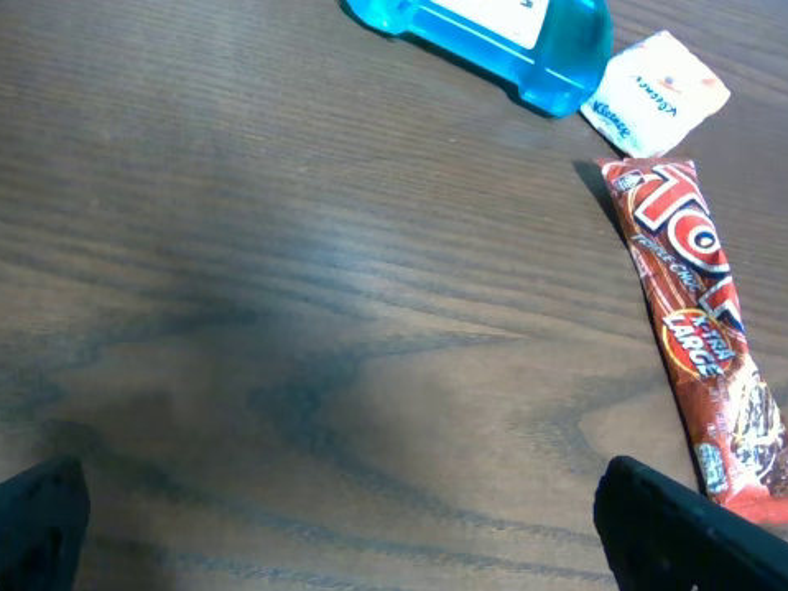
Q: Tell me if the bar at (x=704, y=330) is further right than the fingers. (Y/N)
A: Y
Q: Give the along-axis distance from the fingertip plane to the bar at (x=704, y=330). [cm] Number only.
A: 13
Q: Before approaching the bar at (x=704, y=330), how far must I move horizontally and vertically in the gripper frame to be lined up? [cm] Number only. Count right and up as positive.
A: [16, -4]
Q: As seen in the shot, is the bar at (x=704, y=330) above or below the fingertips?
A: above
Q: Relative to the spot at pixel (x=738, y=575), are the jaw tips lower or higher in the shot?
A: higher
